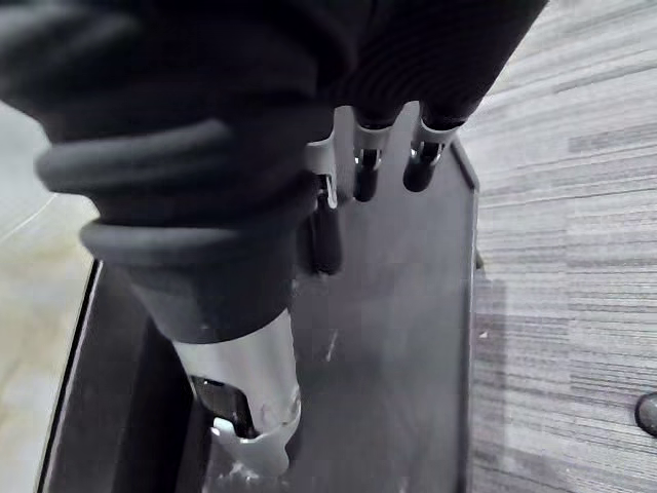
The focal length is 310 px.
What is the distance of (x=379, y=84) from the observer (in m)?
0.075

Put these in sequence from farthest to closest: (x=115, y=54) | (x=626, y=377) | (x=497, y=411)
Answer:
1. (x=497, y=411)
2. (x=626, y=377)
3. (x=115, y=54)

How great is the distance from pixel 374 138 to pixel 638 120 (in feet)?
2.264

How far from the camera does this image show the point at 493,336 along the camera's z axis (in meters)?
0.574

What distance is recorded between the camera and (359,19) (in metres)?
0.049

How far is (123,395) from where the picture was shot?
86mm

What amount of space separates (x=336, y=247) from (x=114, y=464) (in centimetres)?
10.9

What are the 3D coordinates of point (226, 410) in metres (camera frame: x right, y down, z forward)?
(-0.020, 0.032, 0.066)

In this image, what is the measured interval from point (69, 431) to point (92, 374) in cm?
1.4

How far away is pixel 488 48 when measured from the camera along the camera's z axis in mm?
65

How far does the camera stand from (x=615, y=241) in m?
0.505

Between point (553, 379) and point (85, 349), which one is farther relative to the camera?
point (553, 379)

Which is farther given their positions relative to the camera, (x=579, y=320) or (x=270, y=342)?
(x=579, y=320)

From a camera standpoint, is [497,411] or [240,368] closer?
[240,368]

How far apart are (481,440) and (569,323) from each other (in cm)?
25.0

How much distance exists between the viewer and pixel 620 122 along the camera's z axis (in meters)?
0.545

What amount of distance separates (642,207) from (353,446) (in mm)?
636

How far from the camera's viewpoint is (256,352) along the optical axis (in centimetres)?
6.2

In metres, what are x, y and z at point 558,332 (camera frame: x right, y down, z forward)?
(0.400, 0.122, 0.517)

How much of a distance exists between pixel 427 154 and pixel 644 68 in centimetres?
73.6

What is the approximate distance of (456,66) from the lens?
2.73 inches

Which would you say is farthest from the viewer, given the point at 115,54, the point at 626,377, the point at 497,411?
the point at 497,411

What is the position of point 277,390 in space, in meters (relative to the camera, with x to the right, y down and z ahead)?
(-0.010, 0.029, 0.069)
